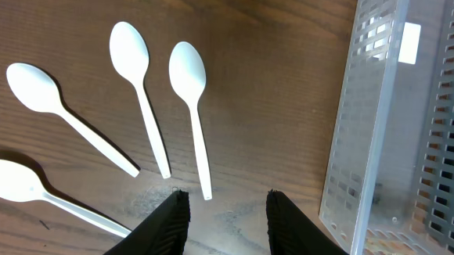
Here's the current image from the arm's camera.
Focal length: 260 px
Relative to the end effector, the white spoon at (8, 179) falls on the left.
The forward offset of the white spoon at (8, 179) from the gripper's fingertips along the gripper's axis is thirteen centimetres.
